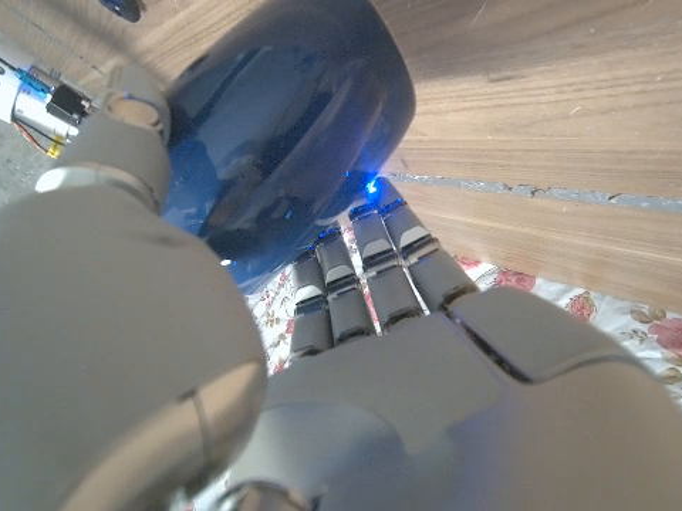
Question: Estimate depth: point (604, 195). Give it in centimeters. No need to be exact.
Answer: 27

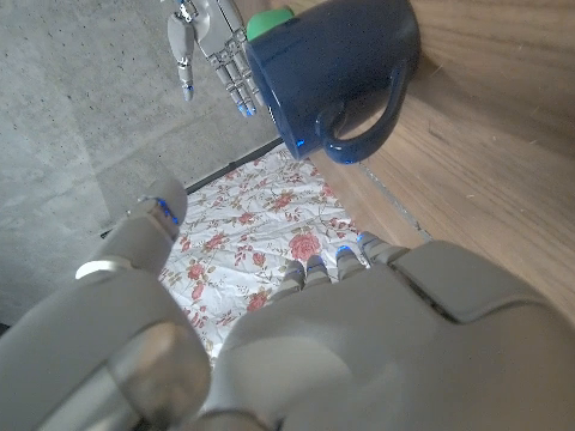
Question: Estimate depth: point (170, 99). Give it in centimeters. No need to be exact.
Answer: 97

